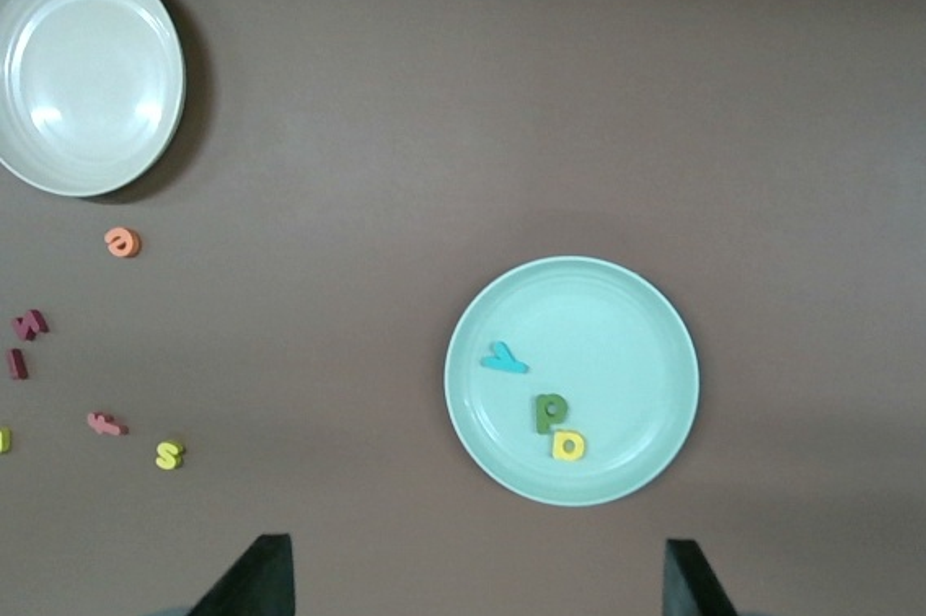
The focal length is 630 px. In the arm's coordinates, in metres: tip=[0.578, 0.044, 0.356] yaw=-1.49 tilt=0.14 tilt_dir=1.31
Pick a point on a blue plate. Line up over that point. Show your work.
Blue plate: pixel (574, 369)
Spot straight below the gripper: (564, 365)
Offset right in the picture ≈ 0.009 m
Offset up in the picture ≈ -0.003 m
Picture right, in the arm's axes = (cos(yaw), sin(yaw)) = (cos(-1.49), sin(-1.49)) = (0.081, -0.997)
Picture up, in the arm's axes = (-sin(yaw), cos(yaw)) = (0.997, 0.081)
Move = offset right * picture right + offset up * picture up = 0.009 * (0.081, -0.997) + (-0.003) * (0.997, 0.081) = (-0.002, -0.009) m
Goal = tip + move = (0.578, 0.044) + (-0.002, -0.009) = (0.576, 0.035) m
Distance to move = sqrt((-0.002)^2 + (-0.009)^2) = 0.009 m
Lined up already (within 0.02 m)? 0.009 < 0.02, so yes
